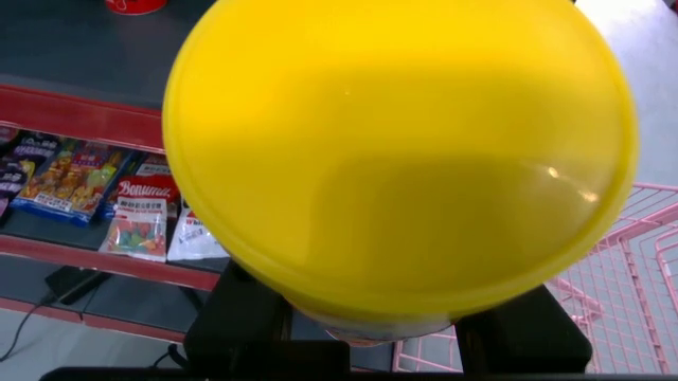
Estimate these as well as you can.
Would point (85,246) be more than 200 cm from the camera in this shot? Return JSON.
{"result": false}
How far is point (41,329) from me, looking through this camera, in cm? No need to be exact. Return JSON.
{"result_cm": 102}
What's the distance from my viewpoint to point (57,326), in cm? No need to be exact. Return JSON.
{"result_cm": 103}
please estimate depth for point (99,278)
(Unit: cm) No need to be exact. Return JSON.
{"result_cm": 100}
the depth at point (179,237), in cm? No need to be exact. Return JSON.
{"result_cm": 66}
